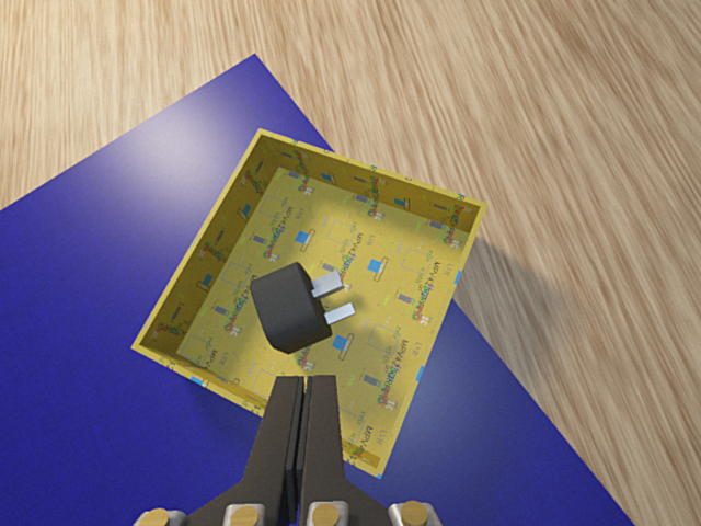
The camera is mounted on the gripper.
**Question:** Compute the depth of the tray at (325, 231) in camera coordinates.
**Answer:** In camera coordinates, the tray at (325, 231) has a depth of 27 cm.

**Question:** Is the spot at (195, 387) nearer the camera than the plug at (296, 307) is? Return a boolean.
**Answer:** False

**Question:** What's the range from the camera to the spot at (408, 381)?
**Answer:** The z-distance from the camera to the spot at (408, 381) is 23 cm.

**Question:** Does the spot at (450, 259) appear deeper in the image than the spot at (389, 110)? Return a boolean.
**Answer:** False

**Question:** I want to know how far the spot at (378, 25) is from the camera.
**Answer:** The range from the camera to the spot at (378, 25) is 33 cm.

